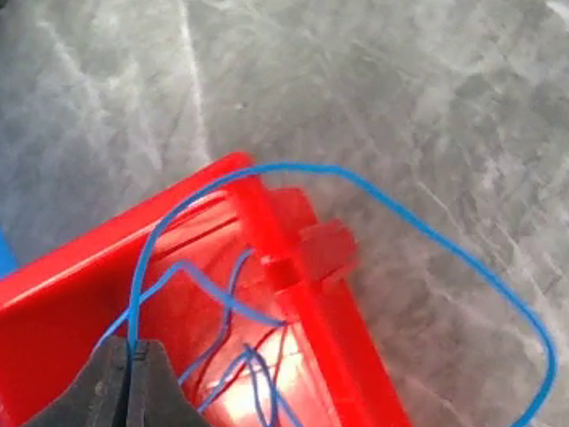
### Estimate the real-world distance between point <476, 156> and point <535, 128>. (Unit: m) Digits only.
0.019

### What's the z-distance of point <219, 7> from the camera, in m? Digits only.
0.269

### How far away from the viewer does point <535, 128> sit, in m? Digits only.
0.243

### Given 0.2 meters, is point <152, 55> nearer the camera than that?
no

